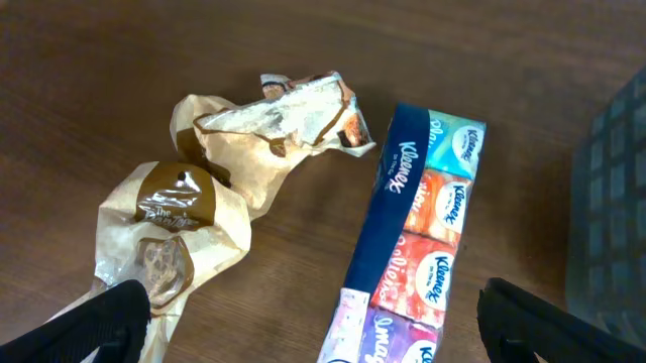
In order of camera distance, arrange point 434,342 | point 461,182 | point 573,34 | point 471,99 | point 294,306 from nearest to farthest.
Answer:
1. point 434,342
2. point 461,182
3. point 294,306
4. point 471,99
5. point 573,34

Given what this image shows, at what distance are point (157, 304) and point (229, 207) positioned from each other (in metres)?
0.084

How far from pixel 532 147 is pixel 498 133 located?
0.114 feet

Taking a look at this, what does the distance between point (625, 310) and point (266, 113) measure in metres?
0.266

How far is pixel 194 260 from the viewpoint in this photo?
0.227m

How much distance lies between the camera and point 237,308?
26.2 cm

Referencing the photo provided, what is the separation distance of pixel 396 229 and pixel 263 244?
11.8cm

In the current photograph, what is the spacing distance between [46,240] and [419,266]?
1.026ft

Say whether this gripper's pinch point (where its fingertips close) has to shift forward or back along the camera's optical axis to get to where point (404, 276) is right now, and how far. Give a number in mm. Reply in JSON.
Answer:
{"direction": "forward", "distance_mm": 115}

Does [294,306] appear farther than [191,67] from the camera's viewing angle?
No

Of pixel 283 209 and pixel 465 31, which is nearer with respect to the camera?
pixel 283 209

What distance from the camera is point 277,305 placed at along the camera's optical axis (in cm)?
26.2

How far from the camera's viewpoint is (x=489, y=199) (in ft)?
0.979

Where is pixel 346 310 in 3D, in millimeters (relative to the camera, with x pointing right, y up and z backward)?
(14, -80, -206)

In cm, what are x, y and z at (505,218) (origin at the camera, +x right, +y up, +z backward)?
(16.2, -3.2, -29.2)

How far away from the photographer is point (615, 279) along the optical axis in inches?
7.94

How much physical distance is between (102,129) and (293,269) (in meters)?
0.242

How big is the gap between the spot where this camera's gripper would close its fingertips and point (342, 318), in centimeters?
12.1

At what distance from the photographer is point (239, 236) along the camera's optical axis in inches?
9.21

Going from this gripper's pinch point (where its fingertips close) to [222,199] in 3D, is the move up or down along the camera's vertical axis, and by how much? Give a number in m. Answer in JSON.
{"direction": "up", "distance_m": 0.021}

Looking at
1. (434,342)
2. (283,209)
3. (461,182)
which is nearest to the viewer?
(434,342)

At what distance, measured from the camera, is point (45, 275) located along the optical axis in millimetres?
272

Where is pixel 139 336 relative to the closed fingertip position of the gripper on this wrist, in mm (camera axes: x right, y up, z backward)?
(-50, -9, 5)

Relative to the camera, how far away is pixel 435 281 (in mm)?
209

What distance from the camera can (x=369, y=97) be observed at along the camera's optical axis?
1.131 ft

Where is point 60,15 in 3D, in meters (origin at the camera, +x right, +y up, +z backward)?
(-0.320, 0.203, -0.394)
